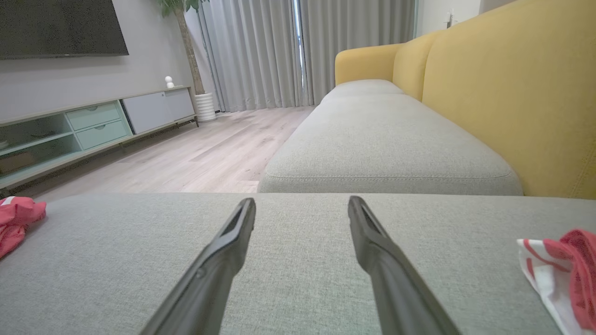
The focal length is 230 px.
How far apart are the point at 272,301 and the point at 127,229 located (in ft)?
0.80

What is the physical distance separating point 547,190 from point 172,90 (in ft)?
9.72

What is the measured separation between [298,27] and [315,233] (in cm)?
360.8

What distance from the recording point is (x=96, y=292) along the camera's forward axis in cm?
20.6

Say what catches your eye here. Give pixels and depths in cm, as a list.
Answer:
- floor (223, 149): 192.5 cm

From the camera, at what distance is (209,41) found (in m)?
3.41

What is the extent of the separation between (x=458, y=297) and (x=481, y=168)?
0.38 meters

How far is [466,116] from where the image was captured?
72.3 cm

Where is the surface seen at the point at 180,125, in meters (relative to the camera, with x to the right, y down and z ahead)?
(-1.595, -0.835, 3.100)

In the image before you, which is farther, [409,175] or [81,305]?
[409,175]

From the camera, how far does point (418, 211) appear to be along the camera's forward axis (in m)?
0.28

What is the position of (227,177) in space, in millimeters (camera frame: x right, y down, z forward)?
(-428, -55, 1386)

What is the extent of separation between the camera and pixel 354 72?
7.948ft

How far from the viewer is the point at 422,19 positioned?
2.38m

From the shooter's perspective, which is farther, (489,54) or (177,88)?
(177,88)

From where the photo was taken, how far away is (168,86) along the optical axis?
2689mm

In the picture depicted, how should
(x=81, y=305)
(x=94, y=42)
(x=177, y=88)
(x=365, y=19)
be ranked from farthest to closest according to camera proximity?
(x=365, y=19)
(x=177, y=88)
(x=94, y=42)
(x=81, y=305)

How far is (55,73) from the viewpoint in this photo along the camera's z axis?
5.712ft
